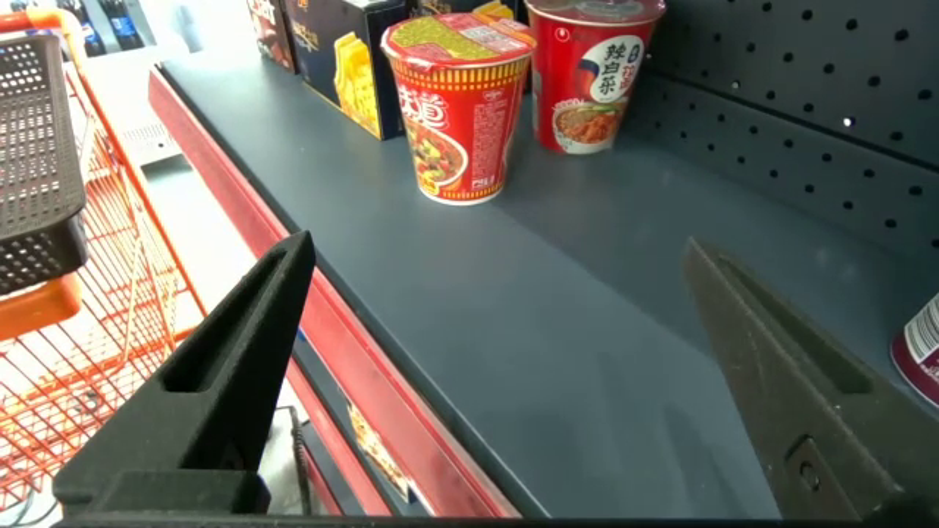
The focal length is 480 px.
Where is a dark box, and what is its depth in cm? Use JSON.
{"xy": [338, 27], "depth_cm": 40.9}
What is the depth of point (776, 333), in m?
0.087
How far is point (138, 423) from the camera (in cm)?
6.9
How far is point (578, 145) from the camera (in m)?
0.408
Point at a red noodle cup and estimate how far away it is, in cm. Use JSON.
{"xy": [458, 53], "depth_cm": 30.7}
